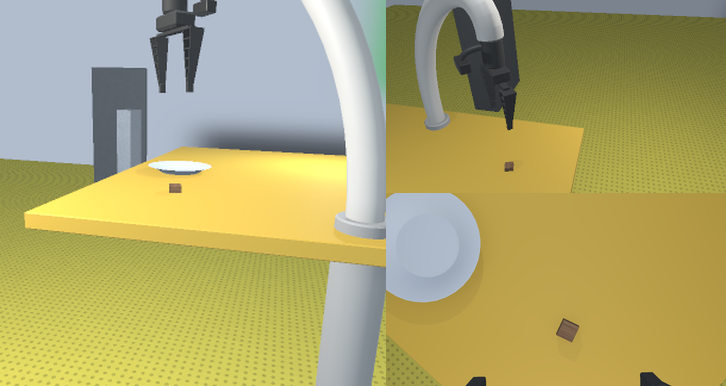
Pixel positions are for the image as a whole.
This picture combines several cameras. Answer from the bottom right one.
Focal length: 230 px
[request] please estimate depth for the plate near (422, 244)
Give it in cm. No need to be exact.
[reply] 36 centimeters
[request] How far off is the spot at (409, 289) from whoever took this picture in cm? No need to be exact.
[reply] 36 centimeters
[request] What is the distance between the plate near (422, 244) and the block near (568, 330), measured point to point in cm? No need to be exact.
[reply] 26 centimeters
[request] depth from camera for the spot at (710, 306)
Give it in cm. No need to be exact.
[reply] 37 centimeters
